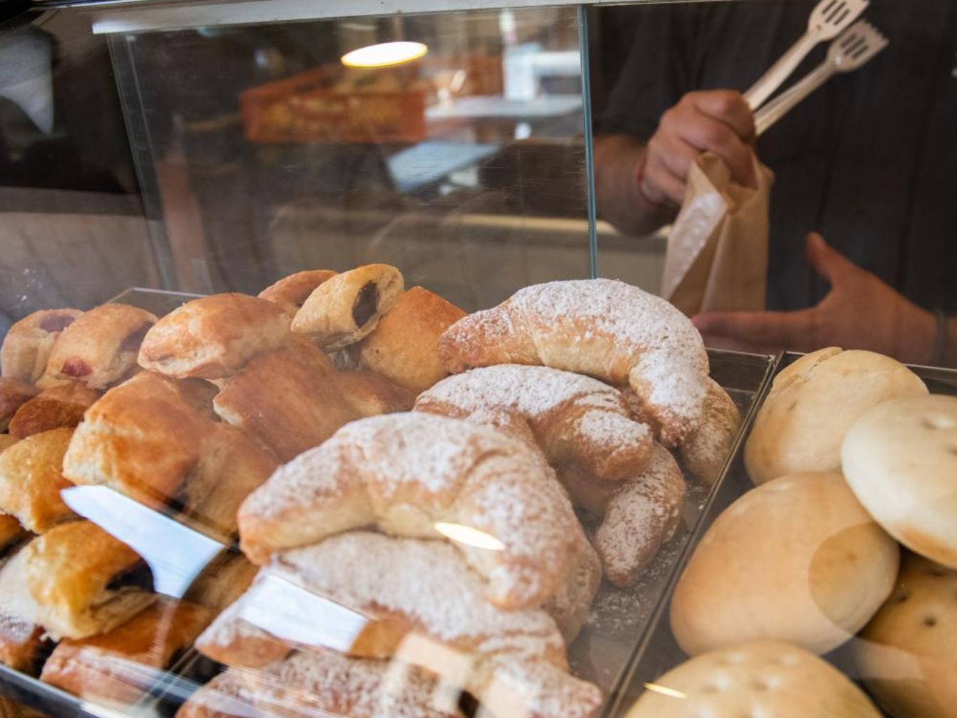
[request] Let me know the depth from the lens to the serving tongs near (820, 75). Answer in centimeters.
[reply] 82.7cm.
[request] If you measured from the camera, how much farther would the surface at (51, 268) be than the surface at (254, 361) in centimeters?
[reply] 19.2cm.
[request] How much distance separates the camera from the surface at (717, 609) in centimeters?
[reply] 48.3cm.
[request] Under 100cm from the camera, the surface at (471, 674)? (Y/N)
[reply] Y.
